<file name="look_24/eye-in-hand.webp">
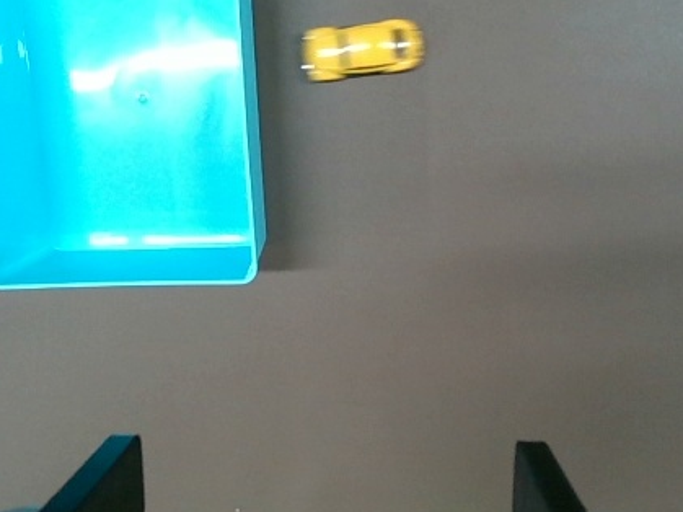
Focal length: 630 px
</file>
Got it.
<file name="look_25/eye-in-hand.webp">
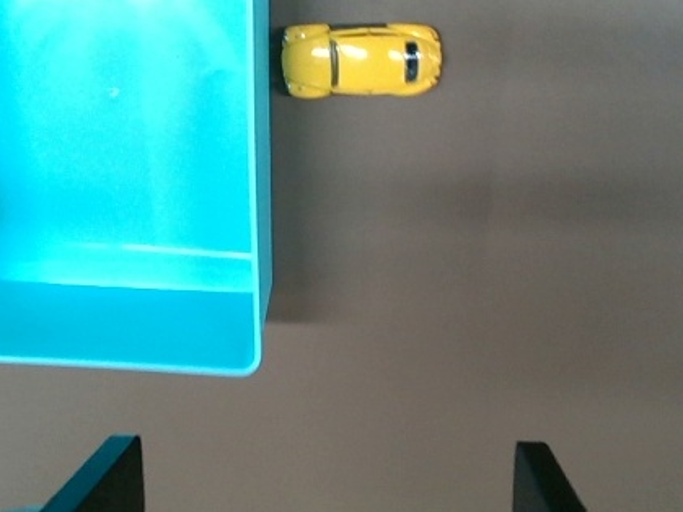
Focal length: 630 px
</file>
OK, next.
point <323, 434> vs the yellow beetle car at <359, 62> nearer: yellow beetle car at <359, 62>
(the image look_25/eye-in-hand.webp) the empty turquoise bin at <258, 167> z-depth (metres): 0.382
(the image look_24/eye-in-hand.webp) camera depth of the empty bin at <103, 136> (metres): 0.629
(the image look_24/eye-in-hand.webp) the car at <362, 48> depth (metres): 0.569
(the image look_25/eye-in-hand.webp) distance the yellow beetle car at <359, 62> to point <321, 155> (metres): 0.079
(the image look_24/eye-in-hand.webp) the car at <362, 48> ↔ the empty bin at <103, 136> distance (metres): 0.270
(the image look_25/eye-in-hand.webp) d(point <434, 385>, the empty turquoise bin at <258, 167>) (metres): 0.252
